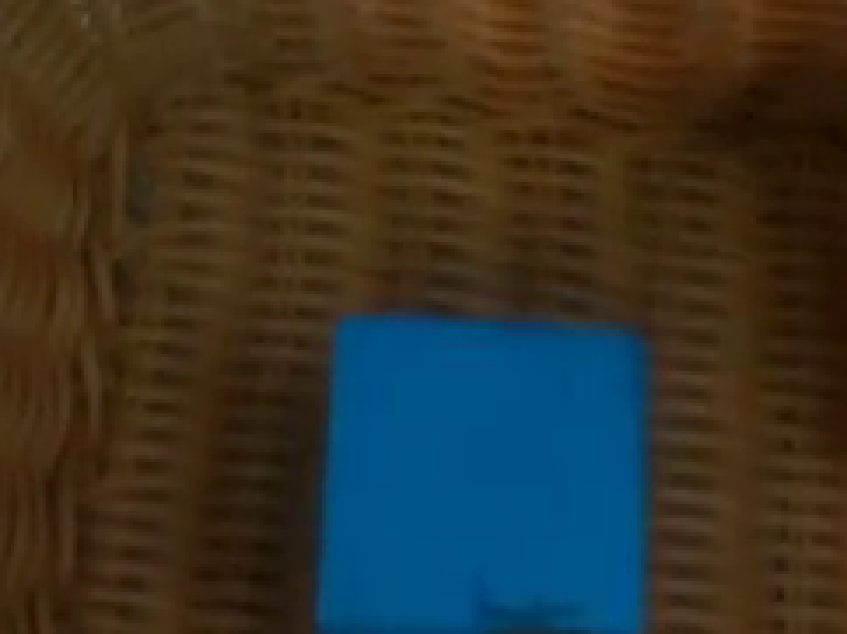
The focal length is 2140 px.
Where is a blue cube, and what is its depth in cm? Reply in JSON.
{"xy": [484, 443], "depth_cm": 33.1}
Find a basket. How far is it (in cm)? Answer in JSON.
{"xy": [236, 75], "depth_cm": 40.6}
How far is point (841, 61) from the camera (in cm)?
39.8
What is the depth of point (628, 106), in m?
0.407
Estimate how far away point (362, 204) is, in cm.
39.9
